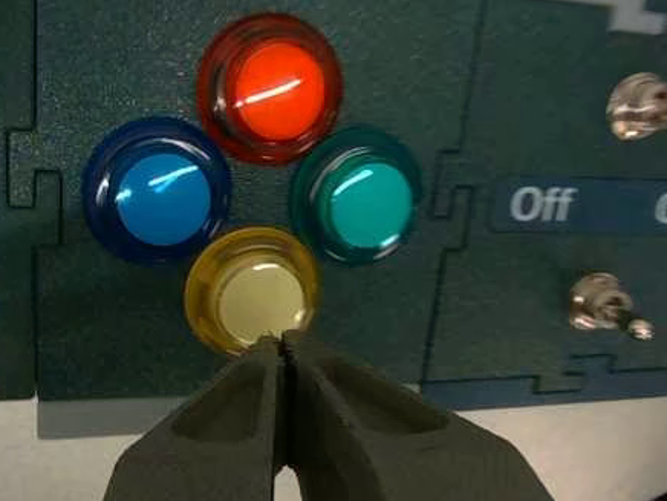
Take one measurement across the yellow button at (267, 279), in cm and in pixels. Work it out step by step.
Physical size: about 3.3 cm
Edges: (184, 311), (316, 262)
Size in the image = sqrt((316 - 184)^2 + (311 - 262)^2) = 141 px
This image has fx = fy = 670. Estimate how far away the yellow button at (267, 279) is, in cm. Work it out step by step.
Distance = focal length * physical size / size in the image = 670 * 3.3 / 141 = 15.7 cm
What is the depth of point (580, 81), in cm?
16.6
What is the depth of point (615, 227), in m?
0.181
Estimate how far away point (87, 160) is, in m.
0.141
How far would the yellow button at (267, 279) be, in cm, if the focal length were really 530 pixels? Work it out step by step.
Distance = focal length * physical size / size in the image = 530 * 3.3 / 141 = 12.4 cm
